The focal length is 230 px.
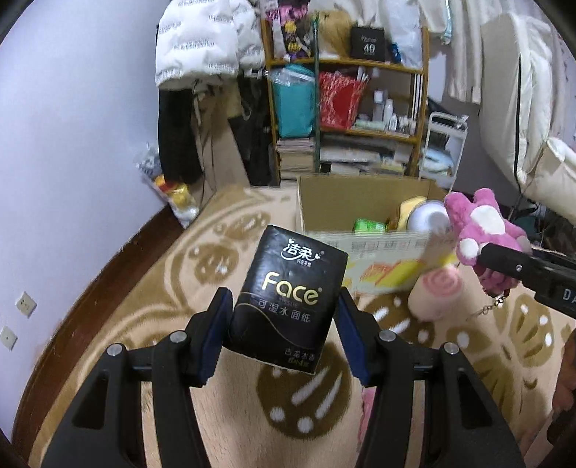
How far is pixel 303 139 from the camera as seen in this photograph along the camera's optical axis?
96.8 centimetres

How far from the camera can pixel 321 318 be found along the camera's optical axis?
10.0cm

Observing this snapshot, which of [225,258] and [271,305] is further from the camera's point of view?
[225,258]

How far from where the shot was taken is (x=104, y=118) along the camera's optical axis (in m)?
0.65

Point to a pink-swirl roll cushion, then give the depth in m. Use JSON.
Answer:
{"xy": [438, 294], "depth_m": 0.232}

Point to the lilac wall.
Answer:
(72,141)

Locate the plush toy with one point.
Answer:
[484, 233]

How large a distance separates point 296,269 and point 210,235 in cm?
36.4

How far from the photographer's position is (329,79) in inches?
30.64

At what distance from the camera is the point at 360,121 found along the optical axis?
3.013 ft

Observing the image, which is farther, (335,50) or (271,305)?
(335,50)

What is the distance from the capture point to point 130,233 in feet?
3.21

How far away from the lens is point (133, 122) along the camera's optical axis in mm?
807

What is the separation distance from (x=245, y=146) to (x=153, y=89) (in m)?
0.61

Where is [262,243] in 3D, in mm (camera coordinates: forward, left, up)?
(108, 12, -4)

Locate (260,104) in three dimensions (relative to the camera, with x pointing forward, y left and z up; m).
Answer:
(1.020, 0.137, 0.657)

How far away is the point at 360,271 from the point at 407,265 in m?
0.07

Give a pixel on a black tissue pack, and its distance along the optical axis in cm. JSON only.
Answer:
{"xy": [291, 299], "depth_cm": 10.0}

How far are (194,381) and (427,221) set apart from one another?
0.27 m

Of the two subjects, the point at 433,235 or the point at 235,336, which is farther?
the point at 433,235

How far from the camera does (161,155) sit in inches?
33.91
